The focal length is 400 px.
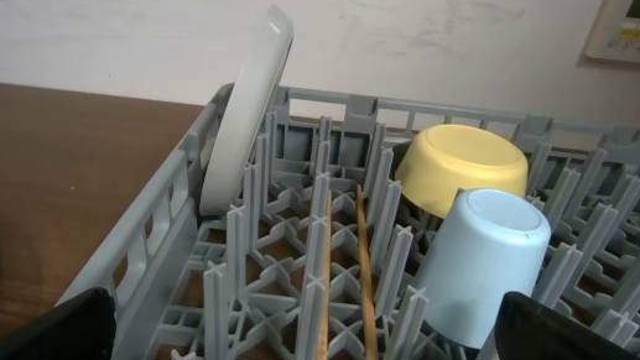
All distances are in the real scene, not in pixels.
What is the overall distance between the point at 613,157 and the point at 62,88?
2.455 feet

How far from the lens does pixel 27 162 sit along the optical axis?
1.420 ft

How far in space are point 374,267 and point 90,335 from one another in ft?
0.851

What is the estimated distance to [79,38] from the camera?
1.871 ft

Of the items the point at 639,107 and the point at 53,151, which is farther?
the point at 639,107

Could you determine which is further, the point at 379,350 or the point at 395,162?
the point at 395,162

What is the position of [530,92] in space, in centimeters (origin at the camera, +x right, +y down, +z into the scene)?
(30.8, -12.9, 59.4)

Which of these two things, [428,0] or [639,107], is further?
[639,107]

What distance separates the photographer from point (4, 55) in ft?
1.923

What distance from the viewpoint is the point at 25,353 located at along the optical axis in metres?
0.065

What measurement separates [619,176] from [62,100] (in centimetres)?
73.0

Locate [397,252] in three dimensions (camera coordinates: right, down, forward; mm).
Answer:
(52, 49, 273)

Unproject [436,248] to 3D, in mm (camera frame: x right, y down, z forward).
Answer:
(76, 44, 268)

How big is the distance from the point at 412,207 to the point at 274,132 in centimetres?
16.3

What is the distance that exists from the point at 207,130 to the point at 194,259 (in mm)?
108

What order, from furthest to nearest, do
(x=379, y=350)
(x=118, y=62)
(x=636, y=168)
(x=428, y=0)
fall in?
(x=118, y=62) > (x=428, y=0) > (x=636, y=168) > (x=379, y=350)

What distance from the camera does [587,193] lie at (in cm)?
44.2

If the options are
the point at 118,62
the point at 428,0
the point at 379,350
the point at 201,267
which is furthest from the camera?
the point at 118,62

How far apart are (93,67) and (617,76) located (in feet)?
2.527

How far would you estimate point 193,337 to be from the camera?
25.7 centimetres

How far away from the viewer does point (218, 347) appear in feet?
0.776

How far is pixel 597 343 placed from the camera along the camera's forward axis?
0.232 feet

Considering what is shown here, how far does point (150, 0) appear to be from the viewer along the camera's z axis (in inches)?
21.27
